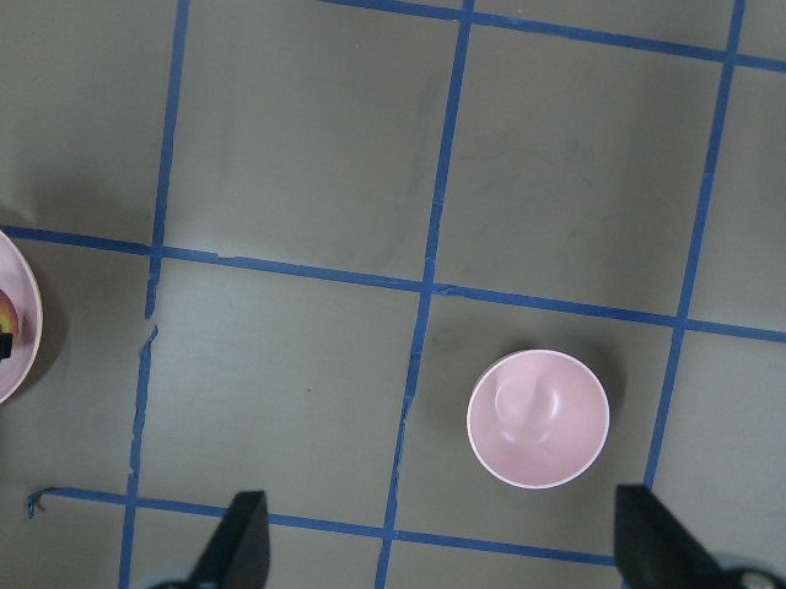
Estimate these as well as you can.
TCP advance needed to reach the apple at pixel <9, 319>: 0.286m
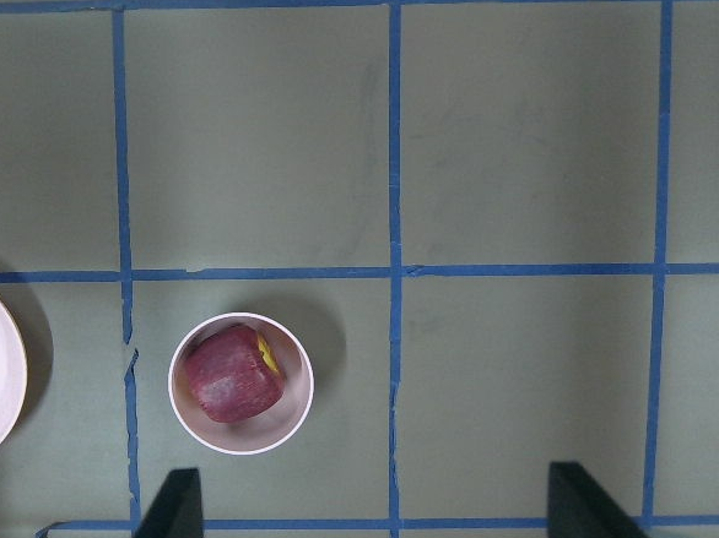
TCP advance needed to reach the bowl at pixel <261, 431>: 0.346m
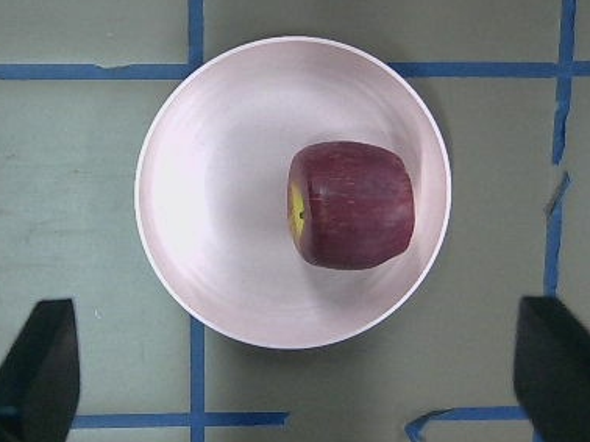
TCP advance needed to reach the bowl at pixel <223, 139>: 0.305m
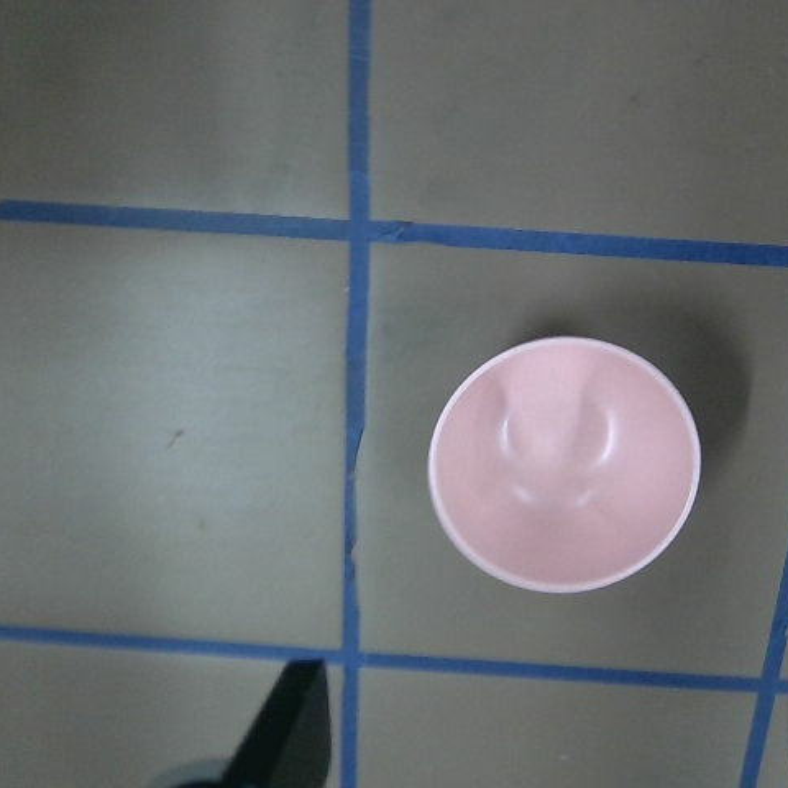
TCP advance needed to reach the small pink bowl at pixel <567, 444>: 0.232m
